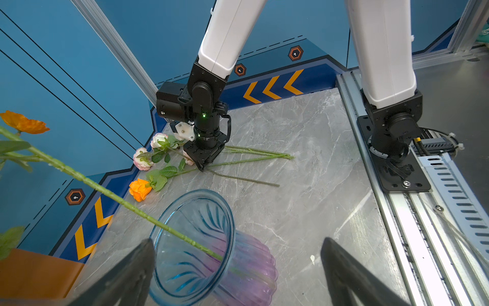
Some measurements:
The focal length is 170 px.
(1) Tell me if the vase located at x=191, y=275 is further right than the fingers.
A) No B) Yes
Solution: A) No
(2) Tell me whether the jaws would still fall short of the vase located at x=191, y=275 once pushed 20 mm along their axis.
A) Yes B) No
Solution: A) Yes
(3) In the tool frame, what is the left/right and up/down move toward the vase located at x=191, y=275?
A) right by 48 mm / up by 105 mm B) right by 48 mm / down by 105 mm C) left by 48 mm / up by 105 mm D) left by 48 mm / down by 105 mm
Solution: D) left by 48 mm / down by 105 mm
